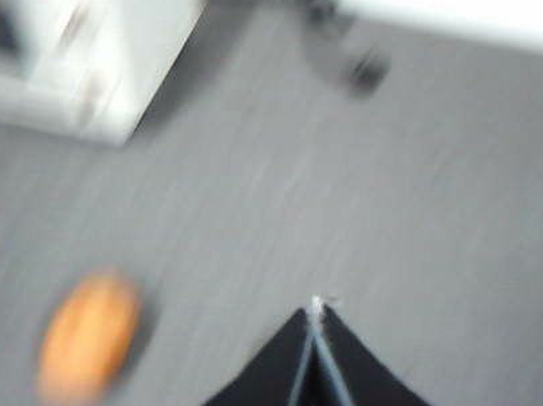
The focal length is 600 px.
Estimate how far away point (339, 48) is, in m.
0.80
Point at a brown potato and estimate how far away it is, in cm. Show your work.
Location: (89, 334)
Edges: (51, 324), (123, 357)
Span in pixels = √((123 - 51)² + (357 - 324)²) = 79 px
Actual span ≈ 6.0 cm
Distance = focal length · actual span / span in pixels = 600 · 6.0 / 79 = 45.6 cm
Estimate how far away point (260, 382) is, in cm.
9.4
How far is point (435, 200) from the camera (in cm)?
65.5
